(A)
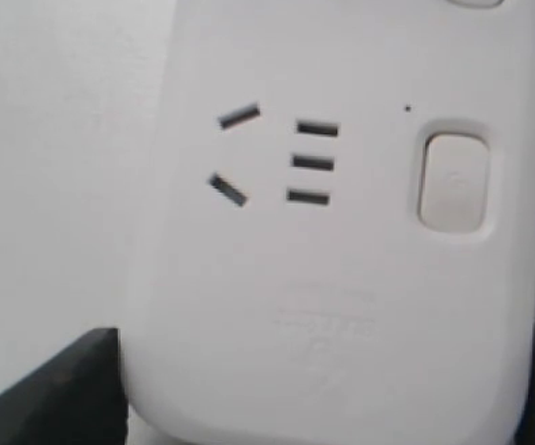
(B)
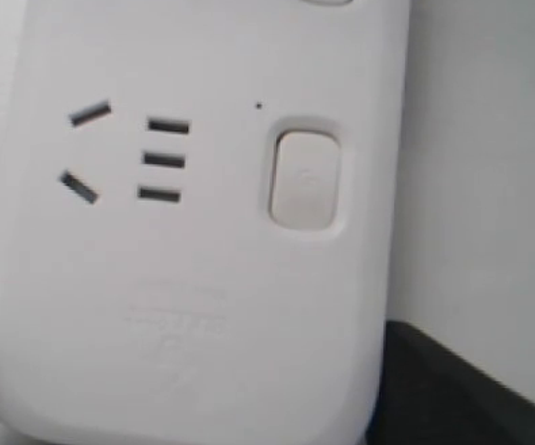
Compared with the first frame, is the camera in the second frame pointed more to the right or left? Right
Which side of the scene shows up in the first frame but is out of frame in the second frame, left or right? Left
